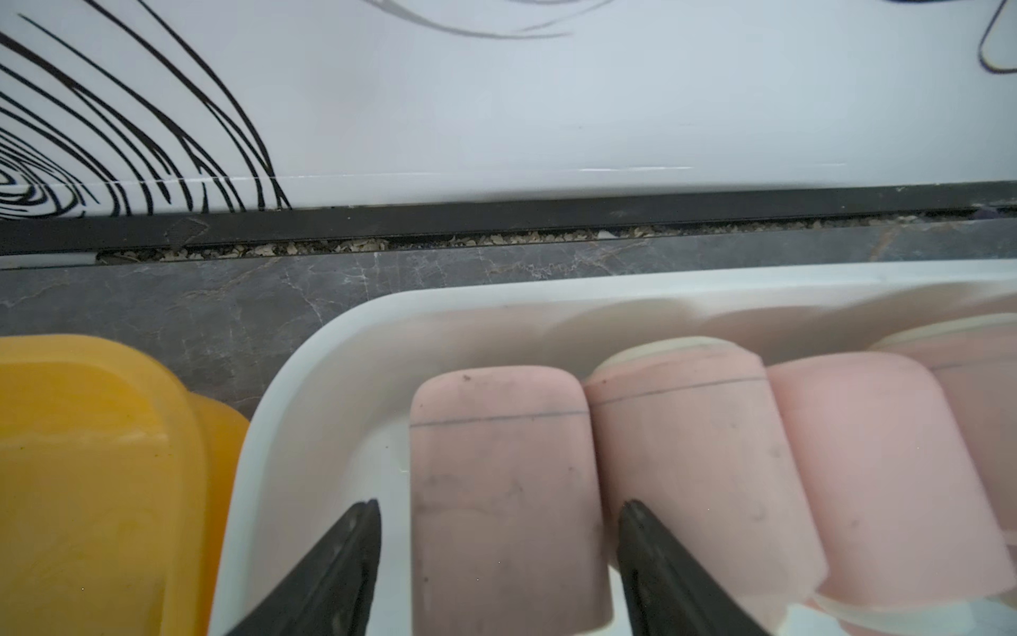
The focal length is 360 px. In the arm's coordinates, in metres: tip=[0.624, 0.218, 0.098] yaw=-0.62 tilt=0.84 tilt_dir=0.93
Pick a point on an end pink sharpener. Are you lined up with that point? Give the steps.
End pink sharpener: pixel (500, 440)
Where the gripper would land if lowered vertically: (499, 519)
Offset right in the picture ≈ 0.000 m
Offset up in the picture ≈ 0.019 m
Picture right, in the arm's axes = (cos(yaw), sin(yaw)) = (cos(-0.62), sin(-0.62)) = (0.814, -0.581)
Picture up, in the arm's axes = (-sin(yaw), cos(yaw)) = (0.581, 0.814)
Move = offset right × picture right + offset up × picture up = 0.000 × (0.814, -0.581) + 0.019 × (0.581, 0.814) = (0.011, 0.015) m
New position = tip + move = (0.624, 0.218) + (0.011, 0.015) = (0.635, 0.233) m
Distance to move = √(0.011² + 0.015²) = 0.019 m
Lined up (within 0.02 m)? 0.019 < 0.02, so yes
